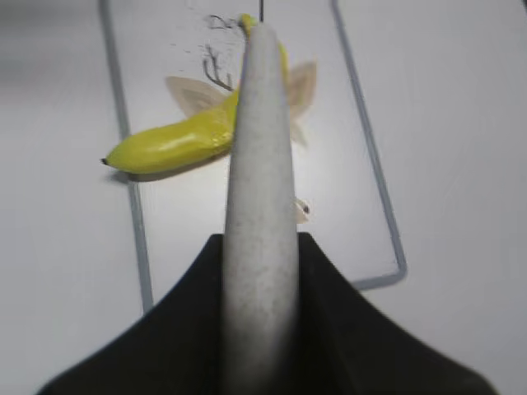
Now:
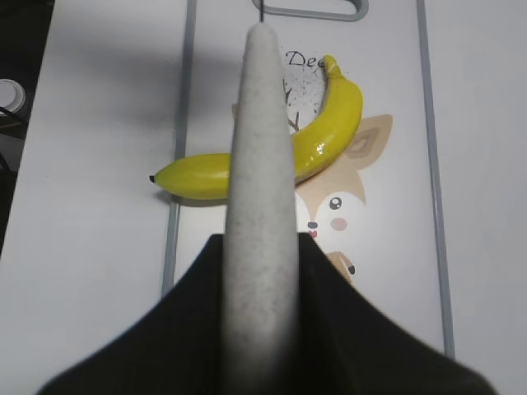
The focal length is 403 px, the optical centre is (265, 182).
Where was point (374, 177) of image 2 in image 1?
[309, 121]
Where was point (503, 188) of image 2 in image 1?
[420, 110]
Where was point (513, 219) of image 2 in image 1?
[433, 134]
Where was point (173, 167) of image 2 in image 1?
[122, 146]
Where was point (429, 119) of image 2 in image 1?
[348, 60]
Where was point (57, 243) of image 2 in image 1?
[26, 242]
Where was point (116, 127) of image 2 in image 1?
[56, 121]
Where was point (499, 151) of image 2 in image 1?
[412, 77]
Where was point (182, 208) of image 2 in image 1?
[140, 185]
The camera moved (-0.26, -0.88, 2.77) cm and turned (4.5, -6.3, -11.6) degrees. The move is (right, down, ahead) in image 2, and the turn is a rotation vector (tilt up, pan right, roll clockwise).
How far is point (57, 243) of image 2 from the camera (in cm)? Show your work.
In image 1: (26, 242)
Lens distortion: small
With the camera's turn undone = (26, 242) rotated by (-4.5, 6.3, 11.6) degrees = (70, 227)
Shift in y = 227 − 243 = -16 px
Pixels from centre = 227 − 182 = 45 px
Depth = (focal length × move down − pixels from centre × move ahead) ÷ shift = (403 × (-0.88) − 45 × 2.77) ÷ (-16) = (-354.64 − 124.65) ÷ (-16) = -479.29 ÷ (-16) = 30.0 cm
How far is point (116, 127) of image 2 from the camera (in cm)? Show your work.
In image 1: (56, 121)
Lens distortion: small
With the camera's turn undone = (56, 121) rotated by (-4.5, 6.3, 11.6) degrees = (123, 121)
Shift in x = 123 − 116 = 7 px, too small to triangulate
Estimated depth ≈ 33.0 cm
